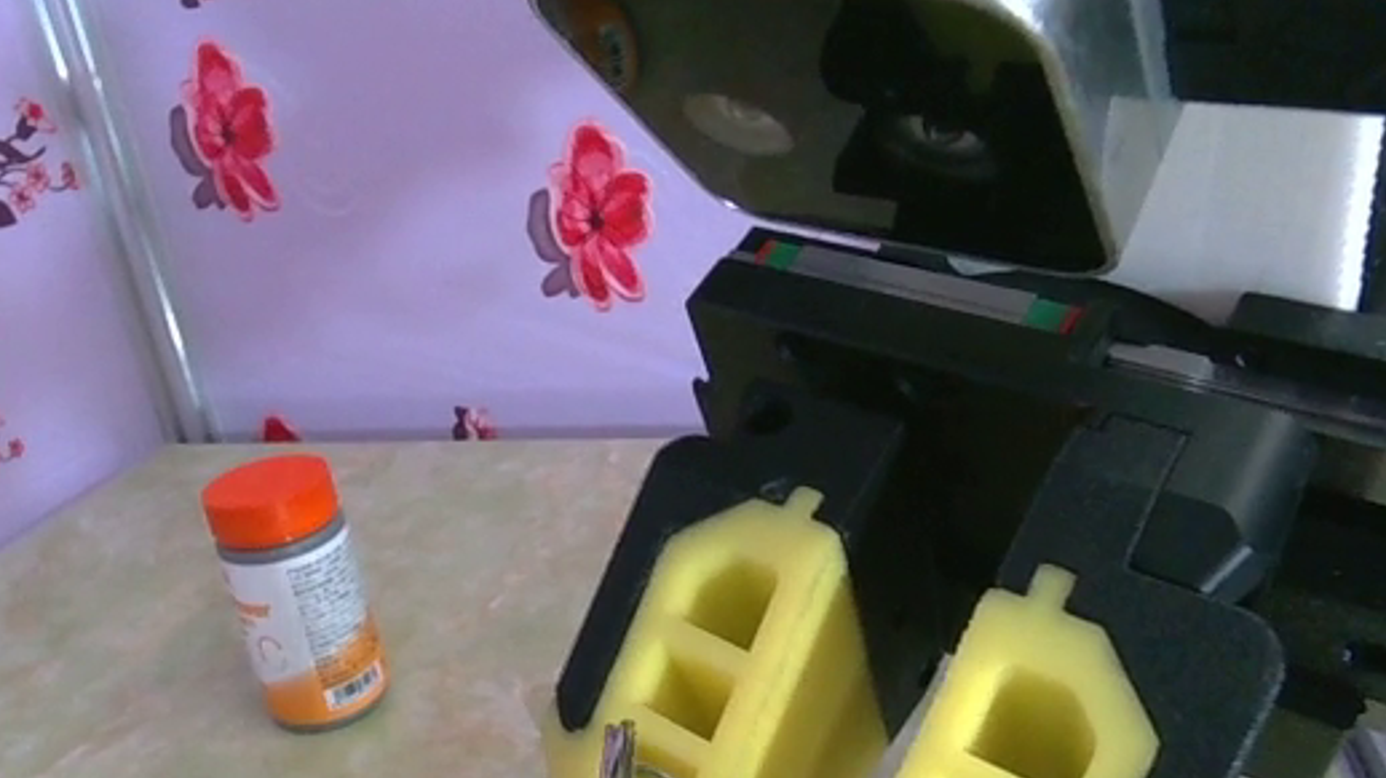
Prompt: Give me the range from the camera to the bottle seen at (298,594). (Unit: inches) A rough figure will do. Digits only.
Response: 16

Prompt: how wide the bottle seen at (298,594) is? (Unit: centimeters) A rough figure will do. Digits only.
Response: 5

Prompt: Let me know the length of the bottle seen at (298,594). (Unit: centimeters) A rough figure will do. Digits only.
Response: 11

